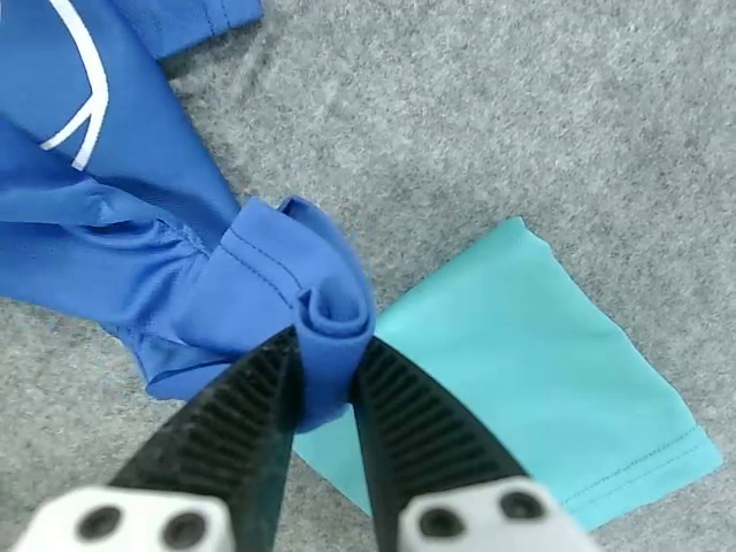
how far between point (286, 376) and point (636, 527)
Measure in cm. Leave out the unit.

31.4

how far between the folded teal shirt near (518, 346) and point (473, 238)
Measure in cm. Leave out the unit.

5.4

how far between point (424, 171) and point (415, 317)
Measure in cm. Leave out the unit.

6.3

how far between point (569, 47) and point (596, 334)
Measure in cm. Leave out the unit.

12.6

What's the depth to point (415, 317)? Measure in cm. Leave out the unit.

22.9

